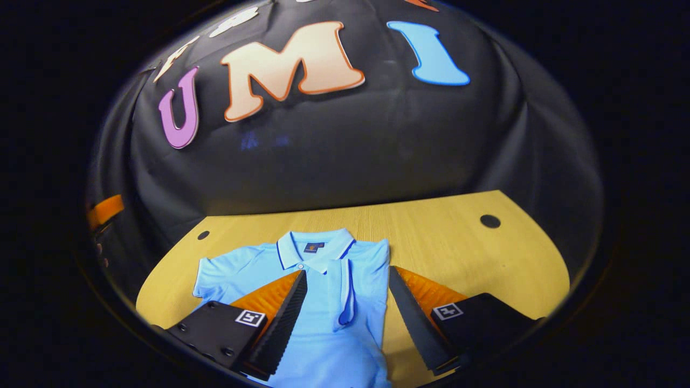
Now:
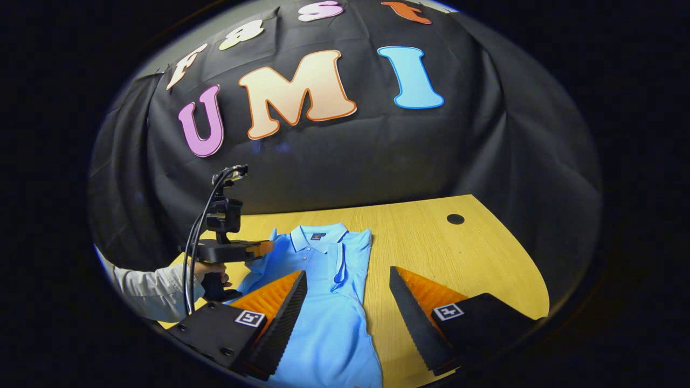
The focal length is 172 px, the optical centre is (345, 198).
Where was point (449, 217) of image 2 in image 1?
[483, 219]
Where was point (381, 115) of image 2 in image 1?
[397, 88]
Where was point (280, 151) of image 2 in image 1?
[264, 135]
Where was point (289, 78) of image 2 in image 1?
[278, 50]
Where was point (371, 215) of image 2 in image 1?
[384, 218]
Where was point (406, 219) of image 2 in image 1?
[430, 222]
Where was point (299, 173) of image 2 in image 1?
[290, 163]
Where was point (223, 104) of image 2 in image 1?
[201, 85]
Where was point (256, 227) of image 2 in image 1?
[238, 232]
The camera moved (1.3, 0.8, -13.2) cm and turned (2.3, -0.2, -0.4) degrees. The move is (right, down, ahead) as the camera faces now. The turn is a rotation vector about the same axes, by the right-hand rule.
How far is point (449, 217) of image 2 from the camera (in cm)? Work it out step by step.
In image 1: (483, 219)
Lens distortion: too large to triangulate
Estimated depth ≈ 42.5 cm
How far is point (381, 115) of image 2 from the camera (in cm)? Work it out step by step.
In image 1: (397, 88)
Lens distortion: too large to triangulate
Estimated depth ≈ 43.9 cm
